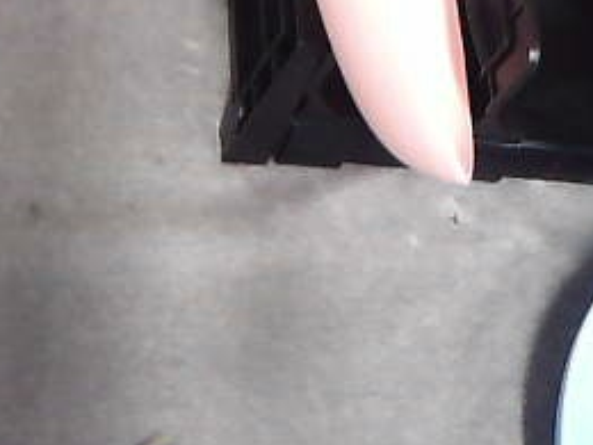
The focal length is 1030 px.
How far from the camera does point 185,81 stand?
14.25 inches

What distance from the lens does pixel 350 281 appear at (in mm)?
355

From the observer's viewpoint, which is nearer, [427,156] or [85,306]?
[427,156]

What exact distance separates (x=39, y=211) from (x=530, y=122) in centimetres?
17.7

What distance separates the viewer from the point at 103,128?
13.62 inches

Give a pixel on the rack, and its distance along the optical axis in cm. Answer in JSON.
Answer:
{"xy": [582, 58], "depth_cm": 41.1}

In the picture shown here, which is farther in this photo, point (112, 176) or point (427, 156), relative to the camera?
point (112, 176)

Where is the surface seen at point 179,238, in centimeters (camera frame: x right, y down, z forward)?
(-3.7, 0.5, 34.1)

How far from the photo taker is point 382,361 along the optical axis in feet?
1.143

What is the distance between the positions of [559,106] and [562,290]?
7.3 cm

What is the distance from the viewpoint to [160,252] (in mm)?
337

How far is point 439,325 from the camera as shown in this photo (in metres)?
0.361

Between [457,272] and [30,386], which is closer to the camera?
[30,386]

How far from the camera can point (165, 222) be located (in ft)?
1.119

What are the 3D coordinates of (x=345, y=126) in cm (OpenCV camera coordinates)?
(1.6, -3.2, 34.7)

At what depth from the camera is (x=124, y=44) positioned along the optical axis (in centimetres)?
36.0

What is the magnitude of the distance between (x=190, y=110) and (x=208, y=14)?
0.130 ft

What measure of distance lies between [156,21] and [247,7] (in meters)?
0.034
